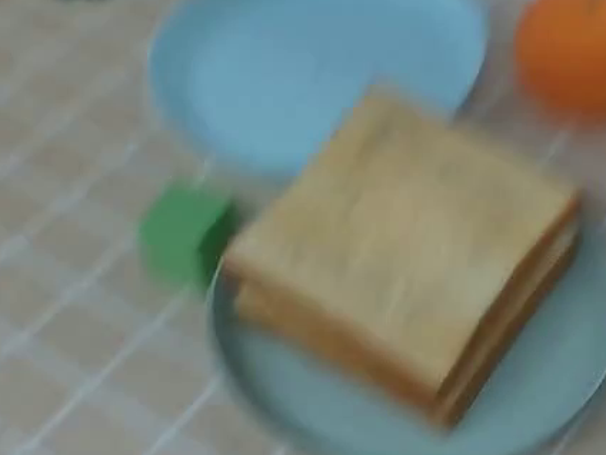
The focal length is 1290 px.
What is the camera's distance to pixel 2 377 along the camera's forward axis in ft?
1.97

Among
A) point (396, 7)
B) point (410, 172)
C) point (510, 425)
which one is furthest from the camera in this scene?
point (396, 7)

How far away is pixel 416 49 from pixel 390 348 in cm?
23.9

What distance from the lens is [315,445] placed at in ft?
1.80

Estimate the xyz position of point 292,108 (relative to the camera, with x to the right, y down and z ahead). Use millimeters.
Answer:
(-6, -65, 704)

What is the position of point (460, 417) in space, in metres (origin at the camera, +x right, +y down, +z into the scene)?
(0.068, 0.081, 0.552)

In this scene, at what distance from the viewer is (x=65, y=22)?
787 mm

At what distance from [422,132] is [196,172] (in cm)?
14.3

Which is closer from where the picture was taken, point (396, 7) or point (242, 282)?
point (242, 282)

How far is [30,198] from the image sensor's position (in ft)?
2.24

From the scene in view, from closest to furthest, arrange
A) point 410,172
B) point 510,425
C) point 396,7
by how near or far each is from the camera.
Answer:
point 510,425, point 410,172, point 396,7

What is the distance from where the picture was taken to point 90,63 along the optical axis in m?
0.76

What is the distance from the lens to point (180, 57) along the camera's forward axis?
0.73 m

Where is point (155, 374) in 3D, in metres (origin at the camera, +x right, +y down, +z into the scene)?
(-0.068, 0.067, 0.590)

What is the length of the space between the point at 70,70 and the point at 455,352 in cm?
32.8

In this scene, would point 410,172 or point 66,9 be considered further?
point 66,9

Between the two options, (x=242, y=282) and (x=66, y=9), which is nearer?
(x=242, y=282)

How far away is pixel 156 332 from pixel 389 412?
0.397 ft

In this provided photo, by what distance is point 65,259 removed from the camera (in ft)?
2.12

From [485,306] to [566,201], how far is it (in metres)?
0.06

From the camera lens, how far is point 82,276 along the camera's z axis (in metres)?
0.64

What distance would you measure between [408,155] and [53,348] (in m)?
0.19

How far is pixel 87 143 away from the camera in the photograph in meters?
0.71
